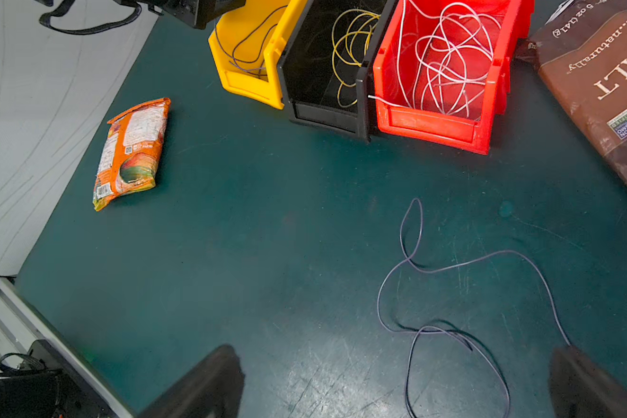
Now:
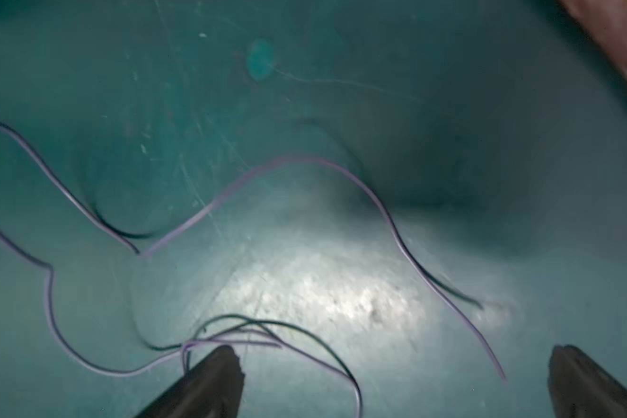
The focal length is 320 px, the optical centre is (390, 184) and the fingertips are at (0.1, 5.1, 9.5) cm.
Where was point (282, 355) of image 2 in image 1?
[468, 354]
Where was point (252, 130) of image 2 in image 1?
[492, 236]
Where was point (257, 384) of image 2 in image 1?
[449, 369]
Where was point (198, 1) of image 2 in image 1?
[486, 180]
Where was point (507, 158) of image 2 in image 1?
[626, 292]
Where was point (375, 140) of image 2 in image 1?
[553, 259]
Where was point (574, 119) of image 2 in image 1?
out of view
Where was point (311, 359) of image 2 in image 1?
[484, 365]
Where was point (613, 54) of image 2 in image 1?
out of view
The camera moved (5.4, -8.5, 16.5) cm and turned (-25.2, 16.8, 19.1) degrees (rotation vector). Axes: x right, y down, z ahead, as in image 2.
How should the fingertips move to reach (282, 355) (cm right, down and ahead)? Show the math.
Match in image 1: (468, 354)
Lens distortion: small
Without the rotation = (468, 354) rotated by (25.2, -16.8, -19.1) degrees = (392, 183)
Disparity in y = 183 − 355 = -172 px
Pixels from centre = 183 − 184 = -1 px
Depth = (focal length × move down − pixels from centre × move ahead) ÷ disparity = (320 × (-8.5) − (-1) × 16.5) ÷ (-172) = (-2720 − (-16.5)) ÷ (-172) = -2703.5 ÷ (-172) = 15.7 cm
Right of the camera ≈ -5.3 cm
Down from the camera ≈ 7.9 cm
From the fingertips = (right, down, depth) − fingertips = (-5.3, 7.9, 15.7) − (0.1, 5.1, 9.5) = (-5.4, 2.8, 6.2) cm
Is that point where the fingertips would close? no
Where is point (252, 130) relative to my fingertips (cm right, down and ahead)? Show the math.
Match in image 1: (492, 236)
Lens distortion: small
Without the rotation = (492, 236) rotated by (25.2, -16.8, -19.1) degrees = (385, 74)
Disparity in x = 385 − 252 = 133 px
Pixels from centre = 385 − 390 = -5 px
Depth = (focal length × move right − pixels from centre × move ahead) ÷ disparity = (320 × 5.4 − (-5) × 16.5) ÷ 133 = (1728 − (-82.5)) ÷ 133 = 1810.5 ÷ 133 = 13.6 cm
Right of the camera ≈ -5.9 cm
Down from the camera ≈ -2.1 cm
From the fingertips = (right, down, depth) − fingertips = (-5.9, -2.1, 13.6) − (0.1, 5.1, 9.5) = (-6.0, -7.2, 4.1) cm
Is that point where the fingertips would close? no
